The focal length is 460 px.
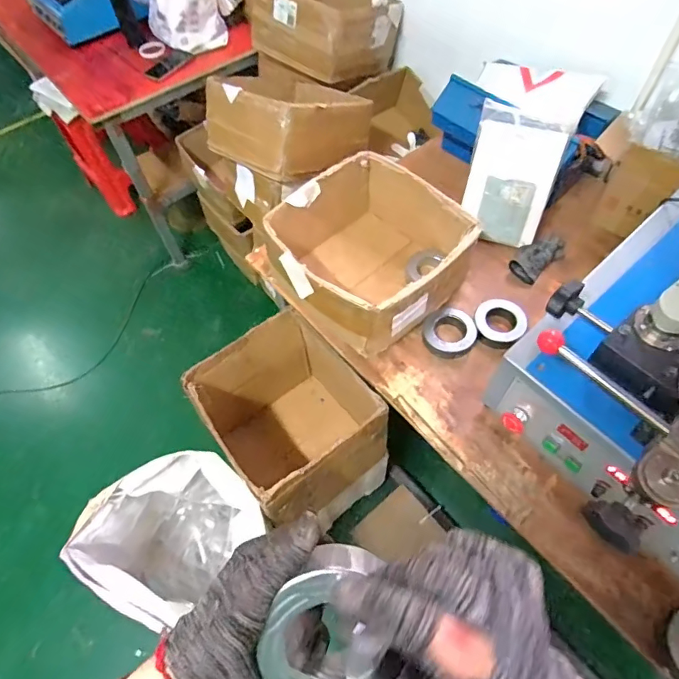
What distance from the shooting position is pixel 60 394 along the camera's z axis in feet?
5.339

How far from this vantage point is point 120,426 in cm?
155.4

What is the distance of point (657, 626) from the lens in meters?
0.670

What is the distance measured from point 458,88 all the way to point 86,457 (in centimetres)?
151.8

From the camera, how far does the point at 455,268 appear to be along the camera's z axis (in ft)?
2.957

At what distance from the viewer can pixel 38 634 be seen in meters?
1.278

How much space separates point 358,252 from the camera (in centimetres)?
106.7

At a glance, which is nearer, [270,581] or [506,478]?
[270,581]

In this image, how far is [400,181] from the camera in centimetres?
98.9

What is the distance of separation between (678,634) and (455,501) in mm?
710

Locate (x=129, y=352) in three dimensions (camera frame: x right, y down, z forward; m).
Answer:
(-0.771, 0.047, 1.699)

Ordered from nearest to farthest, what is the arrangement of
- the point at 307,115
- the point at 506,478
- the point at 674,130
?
the point at 506,478, the point at 674,130, the point at 307,115

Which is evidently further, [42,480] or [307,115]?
[42,480]

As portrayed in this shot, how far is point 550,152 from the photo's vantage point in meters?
0.960

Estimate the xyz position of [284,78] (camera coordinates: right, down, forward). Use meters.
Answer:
(-0.159, -0.757, 1.342)

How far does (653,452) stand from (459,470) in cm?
34.5

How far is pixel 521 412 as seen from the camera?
0.770 metres

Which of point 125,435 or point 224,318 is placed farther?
point 224,318

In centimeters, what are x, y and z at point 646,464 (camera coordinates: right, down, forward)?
(34.6, 14.1, 52.0)

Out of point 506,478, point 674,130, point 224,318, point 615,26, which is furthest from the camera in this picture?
point 224,318

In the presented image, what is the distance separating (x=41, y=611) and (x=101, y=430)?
20.67 inches

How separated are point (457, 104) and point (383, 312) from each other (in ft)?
1.990

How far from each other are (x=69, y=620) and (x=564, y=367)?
144.8 cm
